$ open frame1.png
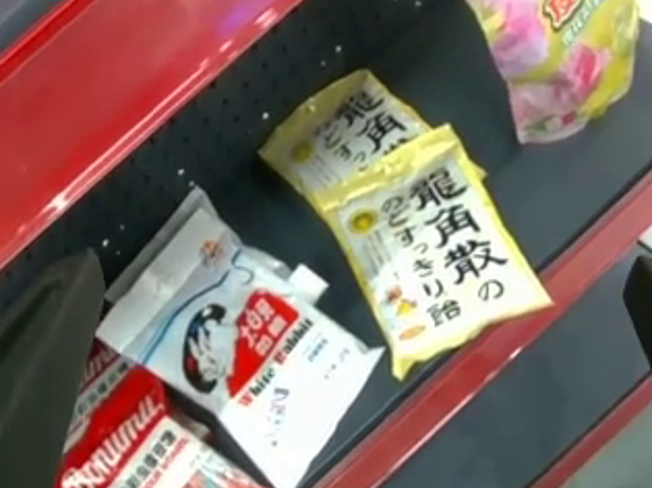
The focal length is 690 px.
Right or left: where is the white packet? left
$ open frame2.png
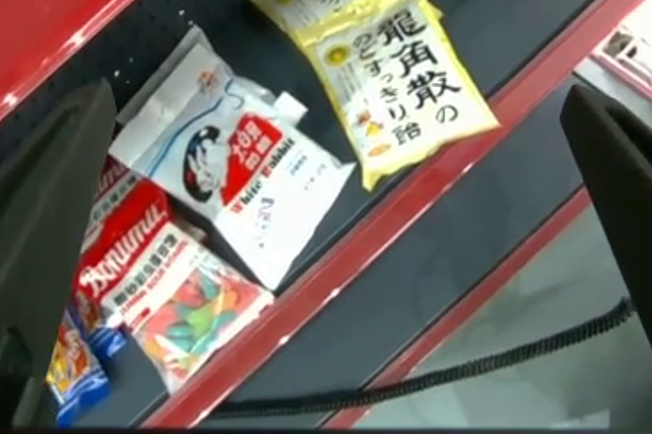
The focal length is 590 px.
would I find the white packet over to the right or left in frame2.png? left
